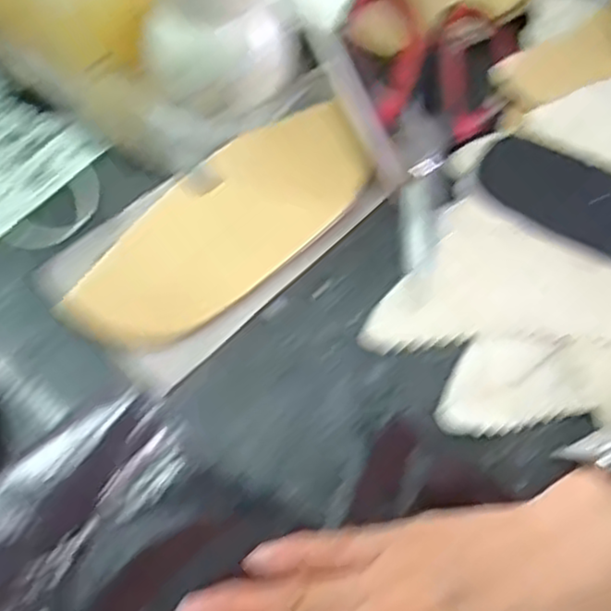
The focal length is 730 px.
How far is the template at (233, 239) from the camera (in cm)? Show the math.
Edge pixels: (87, 333), (350, 123)
True size ≈ 16.2 cm
Size in the image = √((350 − 87)² + (333 − 123)²) = 337 px
Distance = focal length × true size ÷ size in the image = 730 × 16.2 ÷ 337 = 35.1 cm
